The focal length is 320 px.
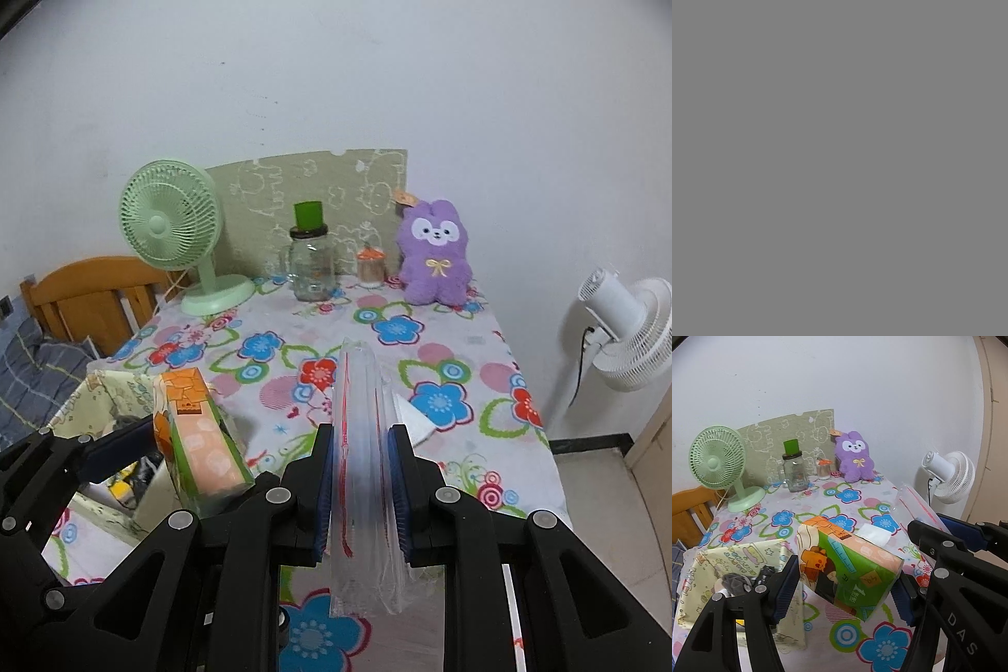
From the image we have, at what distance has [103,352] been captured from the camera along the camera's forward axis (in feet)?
3.124

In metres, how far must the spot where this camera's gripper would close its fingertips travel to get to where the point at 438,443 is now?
0.224

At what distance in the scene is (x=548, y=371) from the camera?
78.1 cm

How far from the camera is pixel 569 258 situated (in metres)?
0.603

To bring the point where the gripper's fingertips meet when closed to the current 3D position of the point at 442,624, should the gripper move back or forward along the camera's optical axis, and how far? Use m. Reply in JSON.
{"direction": "forward", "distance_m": 0.031}

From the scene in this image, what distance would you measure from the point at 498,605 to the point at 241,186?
76.8 cm

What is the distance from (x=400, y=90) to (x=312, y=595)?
0.776 metres

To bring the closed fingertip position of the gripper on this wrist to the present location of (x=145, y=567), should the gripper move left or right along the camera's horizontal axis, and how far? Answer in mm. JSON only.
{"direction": "left", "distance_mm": 56}

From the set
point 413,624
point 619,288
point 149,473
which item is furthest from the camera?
point 619,288

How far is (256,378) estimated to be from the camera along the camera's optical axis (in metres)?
0.435

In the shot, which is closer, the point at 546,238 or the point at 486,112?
the point at 486,112

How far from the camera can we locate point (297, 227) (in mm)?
559

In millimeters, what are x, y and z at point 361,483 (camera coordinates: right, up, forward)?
(8, -47, 94)

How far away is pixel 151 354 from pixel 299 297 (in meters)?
0.307

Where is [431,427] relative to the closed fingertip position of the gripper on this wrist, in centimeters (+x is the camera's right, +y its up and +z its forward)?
(8.8, -5.0, 18.4)

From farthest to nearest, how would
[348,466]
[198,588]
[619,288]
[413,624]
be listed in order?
[619,288] > [413,624] > [348,466] > [198,588]

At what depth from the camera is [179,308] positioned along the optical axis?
663mm

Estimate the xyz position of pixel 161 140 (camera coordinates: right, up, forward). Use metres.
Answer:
(-0.437, 0.485, 0.591)

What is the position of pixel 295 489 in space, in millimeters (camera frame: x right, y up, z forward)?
(-12, -43, 81)

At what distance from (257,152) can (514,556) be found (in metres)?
0.747

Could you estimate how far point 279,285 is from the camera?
2.308 ft

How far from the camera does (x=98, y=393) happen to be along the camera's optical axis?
309 millimetres

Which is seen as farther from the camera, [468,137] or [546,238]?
[546,238]

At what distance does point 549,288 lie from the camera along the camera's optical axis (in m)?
0.656

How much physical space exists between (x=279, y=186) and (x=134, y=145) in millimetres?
442

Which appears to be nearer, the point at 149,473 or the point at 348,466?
the point at 348,466

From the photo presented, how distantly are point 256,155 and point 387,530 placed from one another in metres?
0.721
